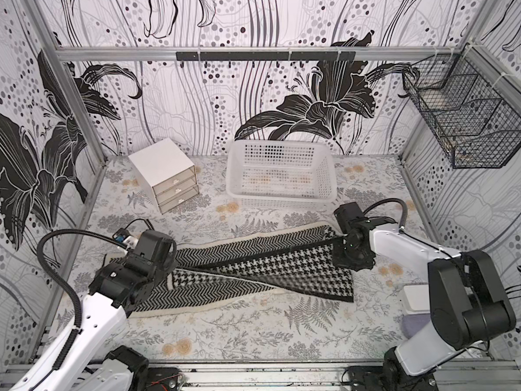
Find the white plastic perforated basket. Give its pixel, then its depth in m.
(262, 174), 1.168 m
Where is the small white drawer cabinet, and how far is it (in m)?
(171, 178), 0.997 m
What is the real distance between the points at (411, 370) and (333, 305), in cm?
26.3
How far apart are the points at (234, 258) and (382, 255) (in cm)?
44.3
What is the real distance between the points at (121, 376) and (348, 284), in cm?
59.5
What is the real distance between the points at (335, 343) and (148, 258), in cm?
54.3
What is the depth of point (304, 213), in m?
1.07
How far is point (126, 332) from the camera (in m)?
0.84
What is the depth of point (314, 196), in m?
1.12
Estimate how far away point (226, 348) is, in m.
0.81
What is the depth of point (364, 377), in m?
0.75
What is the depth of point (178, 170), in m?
1.02
